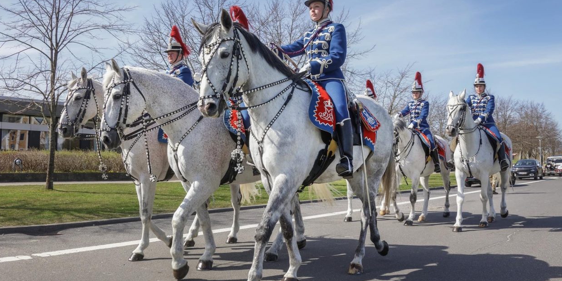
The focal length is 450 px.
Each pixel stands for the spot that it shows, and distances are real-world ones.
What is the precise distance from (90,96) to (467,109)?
300 inches

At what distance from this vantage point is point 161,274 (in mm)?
5526

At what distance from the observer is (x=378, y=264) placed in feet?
20.1

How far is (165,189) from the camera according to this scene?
17.5 meters

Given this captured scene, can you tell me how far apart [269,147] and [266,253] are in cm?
243

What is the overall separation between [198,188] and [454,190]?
20680mm

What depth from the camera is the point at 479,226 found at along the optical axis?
9561mm

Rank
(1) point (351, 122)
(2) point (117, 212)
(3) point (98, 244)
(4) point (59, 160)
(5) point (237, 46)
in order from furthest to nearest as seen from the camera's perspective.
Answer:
(4) point (59, 160) > (2) point (117, 212) > (3) point (98, 244) > (1) point (351, 122) > (5) point (237, 46)

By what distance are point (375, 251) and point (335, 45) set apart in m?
3.41

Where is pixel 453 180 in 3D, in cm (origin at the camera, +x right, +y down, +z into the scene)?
(1217, 282, 3177)

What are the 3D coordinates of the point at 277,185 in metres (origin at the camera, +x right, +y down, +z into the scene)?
(-0.03, 0.43, 4.37)

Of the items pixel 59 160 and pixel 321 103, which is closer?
pixel 321 103

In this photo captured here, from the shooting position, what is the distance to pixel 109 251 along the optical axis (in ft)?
22.4

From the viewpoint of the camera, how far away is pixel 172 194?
51.1 feet

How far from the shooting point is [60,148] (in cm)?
3290

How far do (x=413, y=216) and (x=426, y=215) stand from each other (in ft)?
3.40

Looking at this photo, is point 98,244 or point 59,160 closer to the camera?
point 98,244

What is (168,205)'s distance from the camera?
12555 millimetres

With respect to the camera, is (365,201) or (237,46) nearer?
(237,46)

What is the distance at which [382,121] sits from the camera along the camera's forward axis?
660cm

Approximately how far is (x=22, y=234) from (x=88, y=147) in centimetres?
2796

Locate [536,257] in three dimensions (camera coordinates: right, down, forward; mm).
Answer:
(3609, 1651, 6365)

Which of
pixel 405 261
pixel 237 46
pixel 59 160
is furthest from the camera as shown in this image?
pixel 59 160
